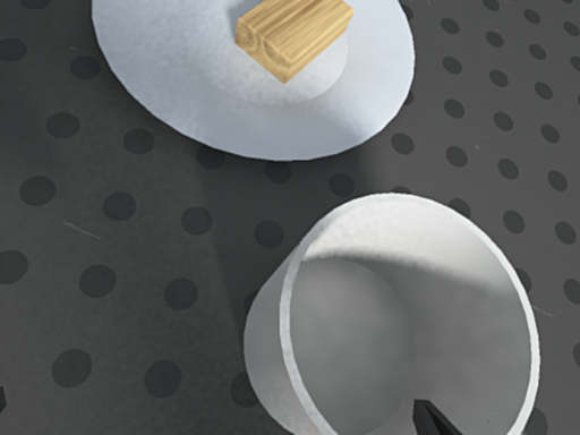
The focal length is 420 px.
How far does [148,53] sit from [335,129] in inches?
4.43

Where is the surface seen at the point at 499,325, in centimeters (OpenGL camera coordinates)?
(7.9, -4.1, -15.8)

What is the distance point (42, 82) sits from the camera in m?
0.222

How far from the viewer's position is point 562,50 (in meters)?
0.336

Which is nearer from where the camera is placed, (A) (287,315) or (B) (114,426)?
(A) (287,315)

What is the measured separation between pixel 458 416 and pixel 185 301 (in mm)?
126

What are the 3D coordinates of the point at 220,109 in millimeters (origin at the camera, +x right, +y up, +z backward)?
(-38, 60, -229)

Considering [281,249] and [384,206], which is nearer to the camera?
[384,206]

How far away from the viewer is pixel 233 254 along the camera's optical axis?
21.3 centimetres

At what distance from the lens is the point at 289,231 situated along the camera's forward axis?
224mm

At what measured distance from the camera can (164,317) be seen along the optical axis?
0.194 metres

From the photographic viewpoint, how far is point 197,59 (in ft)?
0.805

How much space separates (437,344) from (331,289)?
5.6cm

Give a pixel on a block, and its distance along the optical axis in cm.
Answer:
(291, 33), 24.2 cm

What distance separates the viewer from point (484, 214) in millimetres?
259

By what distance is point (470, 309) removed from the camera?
0.567 ft

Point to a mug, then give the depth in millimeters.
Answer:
(393,325), 215 millimeters

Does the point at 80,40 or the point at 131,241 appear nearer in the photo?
the point at 131,241

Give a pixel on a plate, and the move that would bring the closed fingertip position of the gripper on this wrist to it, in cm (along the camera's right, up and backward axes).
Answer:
[240, 94], offset (-0.7, 12.0, -13.6)

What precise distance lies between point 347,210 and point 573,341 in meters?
0.190
